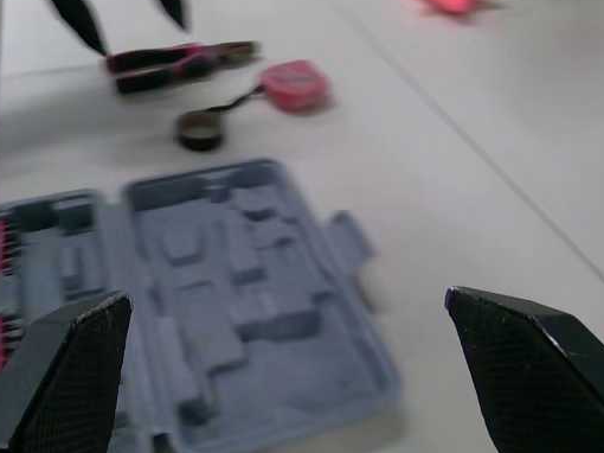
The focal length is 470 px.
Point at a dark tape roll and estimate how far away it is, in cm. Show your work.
Location: (199, 127)
Endpoints: (177, 131), (222, 131)
Size in the image = 222 - 177 = 45 px
Physical size ≈ 3.7 cm
Depth = focal length · physical size / size in the image = 470 · 3.7 / 45 = 38.6 cm
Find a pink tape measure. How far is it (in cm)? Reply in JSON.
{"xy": [294, 85], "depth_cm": 41.5}
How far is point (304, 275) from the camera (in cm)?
29.0
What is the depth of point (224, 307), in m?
0.276
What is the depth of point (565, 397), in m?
0.065
